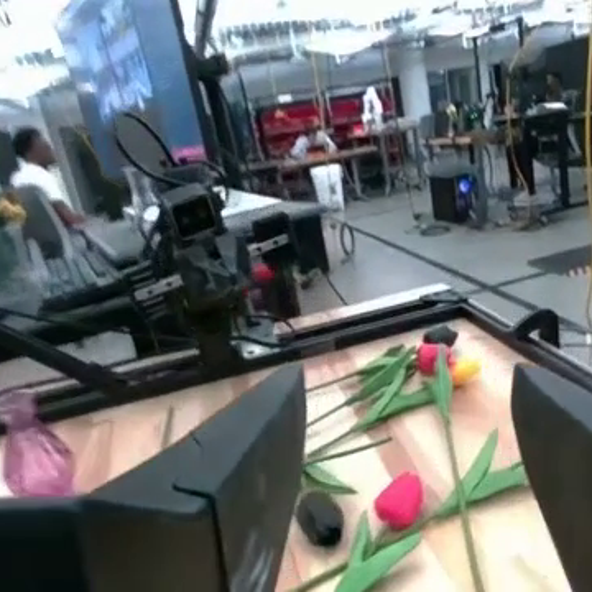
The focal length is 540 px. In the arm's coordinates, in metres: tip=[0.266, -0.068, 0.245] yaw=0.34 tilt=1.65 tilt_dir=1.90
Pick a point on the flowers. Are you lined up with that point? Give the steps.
Flowers: at (403, 494)
Spot straight below the gripper: below the picture
Error right in the picture ~ -0.007 m
Error up in the picture ~ 0.261 m
Picture right, in the arm's axes = (cos(yaw), sin(yaw)) = (cos(0.34), sin(0.34)) = (0.943, 0.333)
Picture up, in the arm's axes = (-sin(yaw), cos(yaw)) = (-0.333, 0.943)
Move = error right * picture right + error up * picture up = -0.007 * (0.943, 0.333) + 0.261 * (-0.333, 0.943) = (-0.094, 0.244) m
Goal = tip + move = (0.266, -0.068) + (-0.094, 0.244) = (0.172, 0.176) m
Length of the move = sqrt((-0.094)**2 + 0.244**2) = 0.261 m
Lined up (within 0.02 m)? 0.261 >= 0.02, so no
